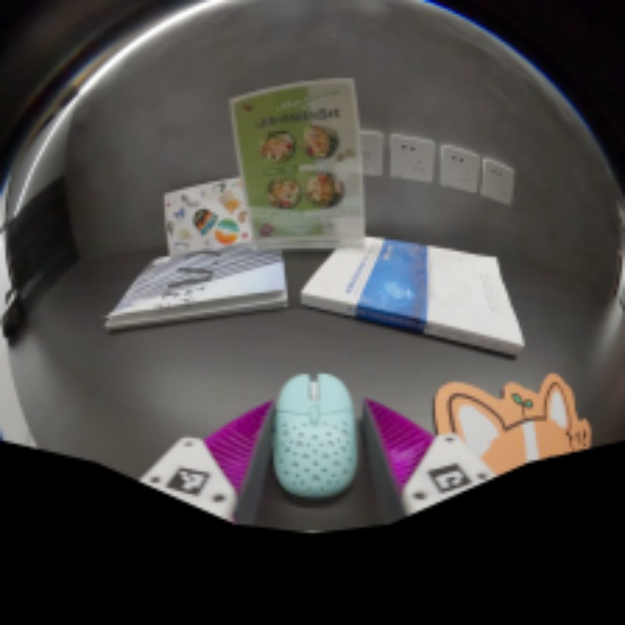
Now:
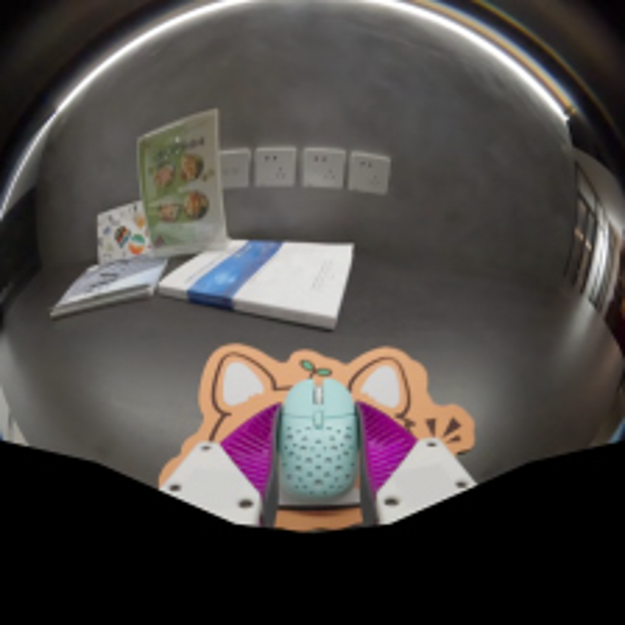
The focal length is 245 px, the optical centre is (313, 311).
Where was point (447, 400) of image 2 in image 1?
[582, 415]
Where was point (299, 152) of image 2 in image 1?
[437, 147]
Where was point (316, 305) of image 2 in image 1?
[505, 331]
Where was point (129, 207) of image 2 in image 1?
[214, 186]
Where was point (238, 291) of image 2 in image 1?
[428, 311]
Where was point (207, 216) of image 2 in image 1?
[342, 205]
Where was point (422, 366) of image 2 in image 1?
[570, 389]
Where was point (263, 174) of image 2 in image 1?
[399, 164]
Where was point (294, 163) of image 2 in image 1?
[433, 158]
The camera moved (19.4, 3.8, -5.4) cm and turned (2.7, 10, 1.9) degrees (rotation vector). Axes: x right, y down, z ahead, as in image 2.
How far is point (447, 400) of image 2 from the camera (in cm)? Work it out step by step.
In image 1: (582, 415)
Lens distortion: too large to triangulate
Depth: about 22.0 cm
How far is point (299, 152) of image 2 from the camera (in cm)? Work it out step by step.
In image 1: (437, 147)
Lens distortion: too large to triangulate
Depth: about 44.6 cm
